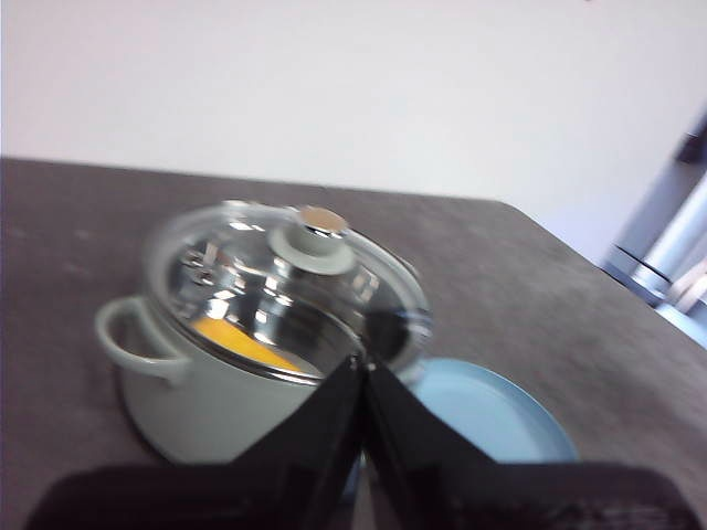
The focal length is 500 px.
Prompt: How far from the camera would you say the spot at pixel (550, 46) is?
a) 563 mm b) 1920 mm c) 1040 mm
Response: c

Prompt: between the spot at pixel (257, 44) and the spot at pixel (140, 240) which is further from camera
a) the spot at pixel (257, 44) b) the spot at pixel (140, 240)
Response: a

Prompt: Which has the larger distance to the camera, the spot at pixel (465, 179) or the spot at pixel (197, 135)?
a) the spot at pixel (197, 135) b) the spot at pixel (465, 179)
Response: b

Prompt: Is it the spot at pixel (605, 231) or the spot at pixel (207, 29) that's closer to the camera?
a) the spot at pixel (207, 29) b) the spot at pixel (605, 231)
Response: a

